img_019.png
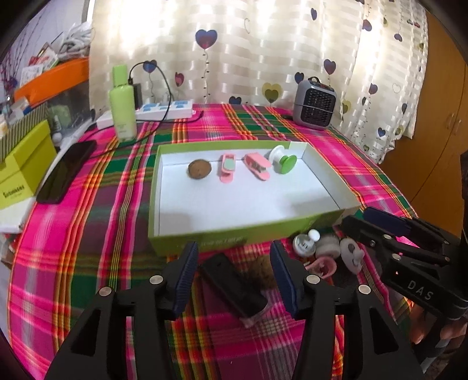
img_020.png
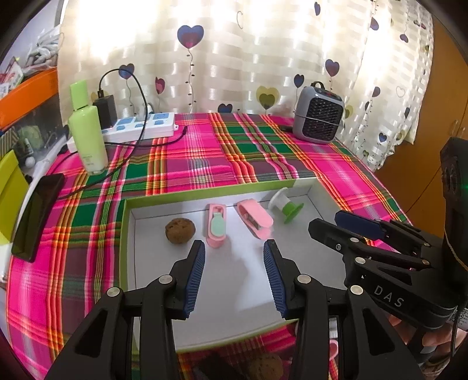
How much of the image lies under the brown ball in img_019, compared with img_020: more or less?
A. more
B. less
A. more
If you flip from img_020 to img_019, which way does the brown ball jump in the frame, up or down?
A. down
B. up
B. up
